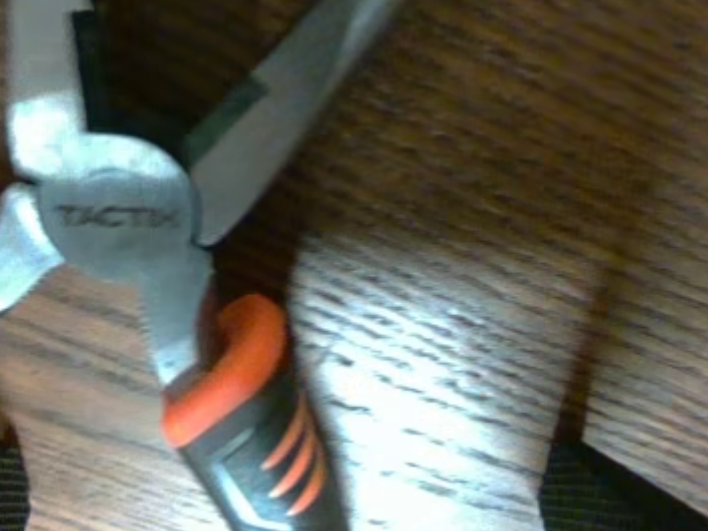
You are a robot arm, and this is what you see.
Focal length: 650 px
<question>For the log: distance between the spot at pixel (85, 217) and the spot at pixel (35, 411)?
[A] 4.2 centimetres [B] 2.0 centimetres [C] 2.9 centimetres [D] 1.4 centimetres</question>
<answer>[A]</answer>
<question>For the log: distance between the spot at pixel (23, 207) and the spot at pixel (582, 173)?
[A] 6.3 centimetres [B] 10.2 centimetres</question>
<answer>[A]</answer>
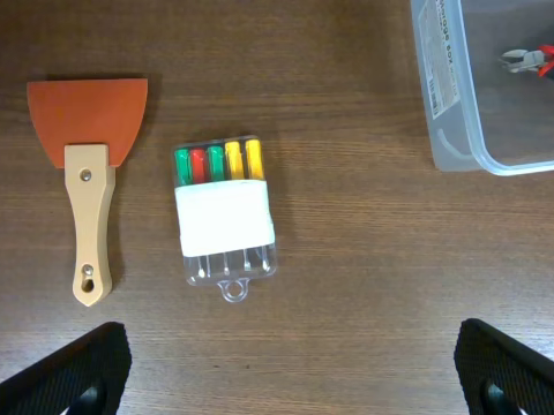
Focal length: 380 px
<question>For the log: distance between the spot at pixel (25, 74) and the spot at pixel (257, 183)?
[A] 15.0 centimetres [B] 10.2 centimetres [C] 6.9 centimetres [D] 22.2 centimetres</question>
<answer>[D]</answer>
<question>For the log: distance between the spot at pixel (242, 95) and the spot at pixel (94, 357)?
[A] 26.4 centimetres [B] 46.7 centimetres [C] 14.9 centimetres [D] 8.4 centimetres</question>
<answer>[A]</answer>
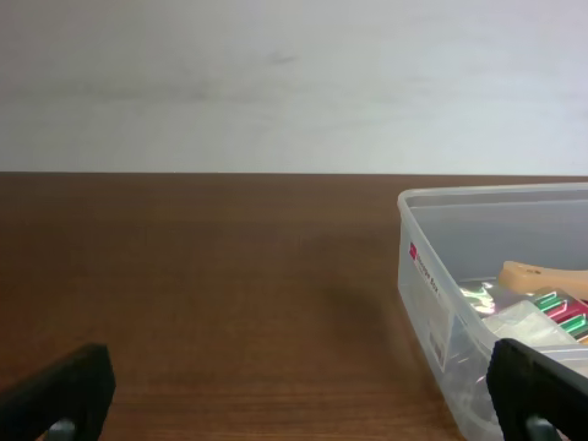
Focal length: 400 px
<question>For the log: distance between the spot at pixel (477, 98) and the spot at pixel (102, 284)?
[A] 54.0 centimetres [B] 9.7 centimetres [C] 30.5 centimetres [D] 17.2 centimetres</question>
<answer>[A]</answer>
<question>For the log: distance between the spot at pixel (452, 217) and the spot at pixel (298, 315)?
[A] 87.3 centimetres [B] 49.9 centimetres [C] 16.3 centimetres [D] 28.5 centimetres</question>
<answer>[C]</answer>
